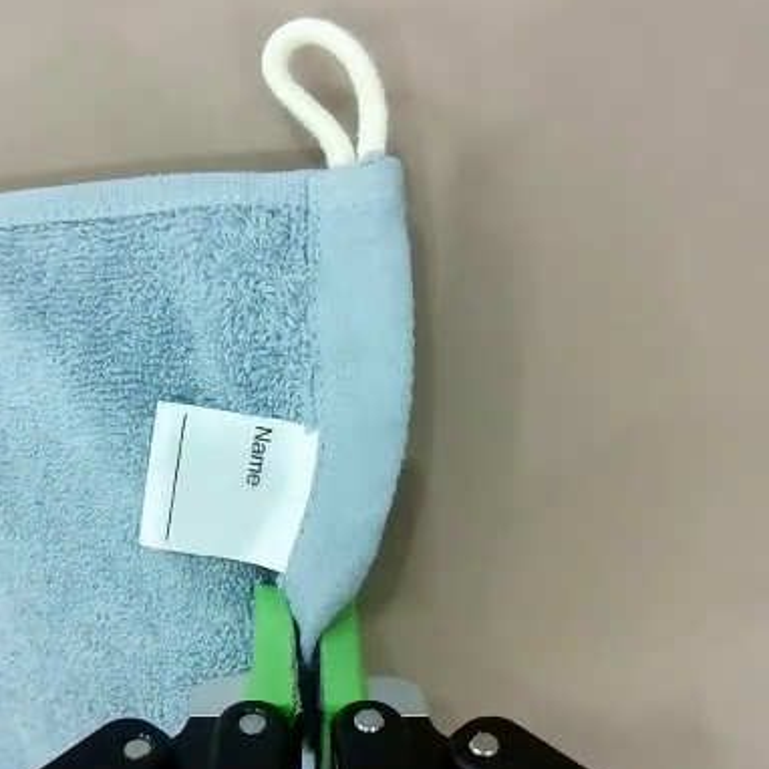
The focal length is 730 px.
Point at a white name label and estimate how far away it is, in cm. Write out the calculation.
Pixel: (228, 482)
Endpoints: (214, 554), (240, 415)
Apparent size = √((240 - 214)² + (554 - 415)²) = 141 px
Real size ≈ 2.8 cm
Depth = focal length × real size / apparent size = 730 × 2.8 / 141 = 14.5 cm
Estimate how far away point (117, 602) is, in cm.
16.4
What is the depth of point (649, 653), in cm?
14.8
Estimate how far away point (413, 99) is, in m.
0.136
